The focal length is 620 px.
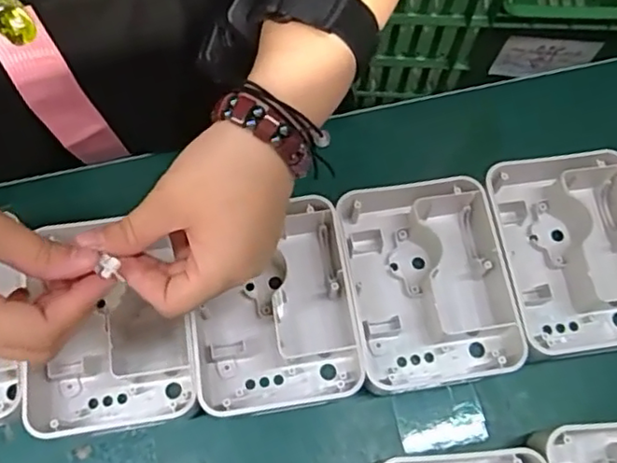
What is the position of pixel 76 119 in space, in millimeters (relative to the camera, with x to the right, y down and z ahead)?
(-144, -69, 381)

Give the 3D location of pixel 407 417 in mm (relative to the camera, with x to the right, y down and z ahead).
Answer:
(62, 117, 388)

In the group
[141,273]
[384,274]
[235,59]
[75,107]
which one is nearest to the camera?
[141,273]

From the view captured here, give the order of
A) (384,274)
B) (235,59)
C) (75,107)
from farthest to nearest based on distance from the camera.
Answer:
(384,274) > (75,107) > (235,59)

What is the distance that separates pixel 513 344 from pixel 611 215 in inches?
4.60

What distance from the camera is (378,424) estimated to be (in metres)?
0.387

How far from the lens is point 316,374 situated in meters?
0.392

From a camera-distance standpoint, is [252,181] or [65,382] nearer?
[252,181]

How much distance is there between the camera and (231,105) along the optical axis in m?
0.278

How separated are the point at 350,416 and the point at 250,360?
2.85 inches

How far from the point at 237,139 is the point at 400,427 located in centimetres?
21.7

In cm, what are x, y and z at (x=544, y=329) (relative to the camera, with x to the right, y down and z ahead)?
(15.6, 6.5, 40.5)

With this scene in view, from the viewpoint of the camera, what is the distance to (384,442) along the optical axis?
38.3 centimetres

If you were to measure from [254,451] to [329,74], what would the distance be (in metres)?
0.237

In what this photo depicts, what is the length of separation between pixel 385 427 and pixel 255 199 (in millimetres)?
187

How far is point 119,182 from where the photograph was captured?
443 mm

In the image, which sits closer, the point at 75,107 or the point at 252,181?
the point at 252,181

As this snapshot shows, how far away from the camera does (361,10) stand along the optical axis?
0.940ft

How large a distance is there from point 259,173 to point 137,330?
0.567 feet

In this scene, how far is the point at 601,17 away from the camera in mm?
515

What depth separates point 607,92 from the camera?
55.1 cm

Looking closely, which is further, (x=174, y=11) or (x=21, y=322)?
(x=174, y=11)

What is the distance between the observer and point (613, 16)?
51.3cm
